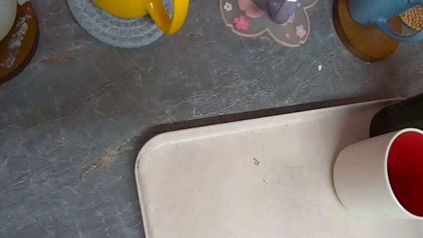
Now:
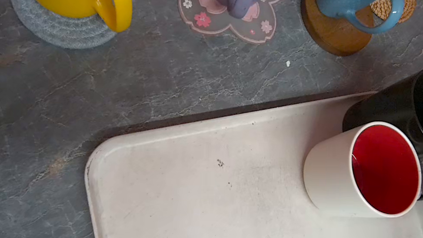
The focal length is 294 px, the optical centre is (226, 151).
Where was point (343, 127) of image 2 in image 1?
[371, 131]
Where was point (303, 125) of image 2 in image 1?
[333, 128]
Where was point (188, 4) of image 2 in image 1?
[228, 7]
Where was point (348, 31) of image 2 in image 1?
[377, 38]
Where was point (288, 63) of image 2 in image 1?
[320, 67]
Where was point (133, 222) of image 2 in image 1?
[176, 215]
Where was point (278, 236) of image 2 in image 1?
[308, 233]
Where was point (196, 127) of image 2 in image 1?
[235, 126]
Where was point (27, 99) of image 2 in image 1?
[81, 95]
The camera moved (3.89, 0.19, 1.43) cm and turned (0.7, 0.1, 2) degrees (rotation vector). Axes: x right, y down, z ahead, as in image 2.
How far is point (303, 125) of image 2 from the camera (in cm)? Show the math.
Same point in image 1: (333, 128)
Lens distortion: small
Corrected for the turn = (333, 128) rotated by (-0.7, -0.1, -2) degrees = (332, 128)
Shift in x = 332 − 303 = 29 px
Pixels from centre = 332 − 226 = 106 px
Depth = (focal length × move right − pixels from centre × move ahead) ÷ shift = (294 × 3.89 − 106 × 1.43) ÷ 29 = (1143.66 − 151.58) ÷ 29 = 992.08 ÷ 29 = 34.2 cm
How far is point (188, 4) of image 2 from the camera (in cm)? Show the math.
Same point in image 1: (228, 7)
Lens distortion: small, but non-square pixels can throw off triangulation
Estimated depth ≈ 33.0 cm
